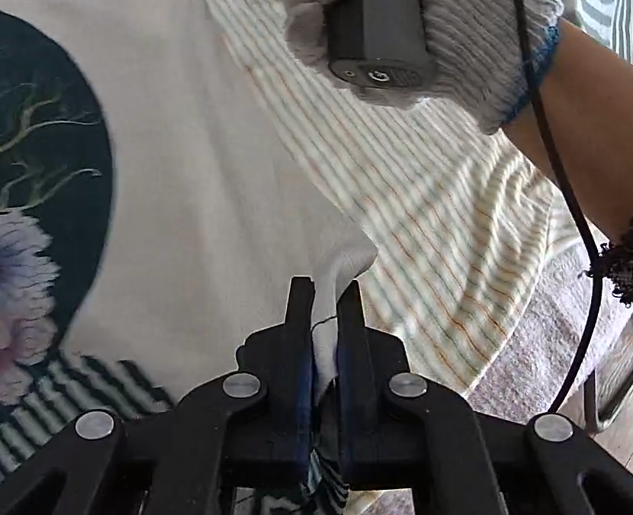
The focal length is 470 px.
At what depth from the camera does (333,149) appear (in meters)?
0.217

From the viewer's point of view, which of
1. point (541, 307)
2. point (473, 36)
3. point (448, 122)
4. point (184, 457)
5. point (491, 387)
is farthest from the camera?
point (448, 122)

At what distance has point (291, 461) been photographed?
6.9 cm

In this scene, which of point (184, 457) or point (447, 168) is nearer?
point (184, 457)

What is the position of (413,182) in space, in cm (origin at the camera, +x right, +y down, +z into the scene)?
(4.8, -3.6, 22.6)

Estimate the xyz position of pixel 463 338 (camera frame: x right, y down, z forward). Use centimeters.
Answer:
(5.8, 3.4, 18.1)

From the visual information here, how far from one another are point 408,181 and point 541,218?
0.088 metres

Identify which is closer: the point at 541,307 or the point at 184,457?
the point at 184,457

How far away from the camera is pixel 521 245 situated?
0.225 meters

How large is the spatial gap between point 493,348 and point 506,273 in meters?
0.044

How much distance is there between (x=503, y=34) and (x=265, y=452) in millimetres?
154

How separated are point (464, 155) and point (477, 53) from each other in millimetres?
107

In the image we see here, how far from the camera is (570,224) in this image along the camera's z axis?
0.260 meters

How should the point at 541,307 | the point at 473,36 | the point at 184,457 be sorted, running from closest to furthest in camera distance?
the point at 184,457 < the point at 473,36 < the point at 541,307

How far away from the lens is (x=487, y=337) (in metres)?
0.185

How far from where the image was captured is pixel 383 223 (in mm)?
203

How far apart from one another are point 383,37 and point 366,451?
0.133 metres

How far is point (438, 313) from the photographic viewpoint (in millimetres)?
185

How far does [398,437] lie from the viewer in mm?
74

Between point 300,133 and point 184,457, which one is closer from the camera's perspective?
point 184,457

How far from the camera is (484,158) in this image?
259 millimetres

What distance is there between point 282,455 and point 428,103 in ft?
0.820

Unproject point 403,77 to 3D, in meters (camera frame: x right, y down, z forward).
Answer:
(0.032, -0.064, 0.158)
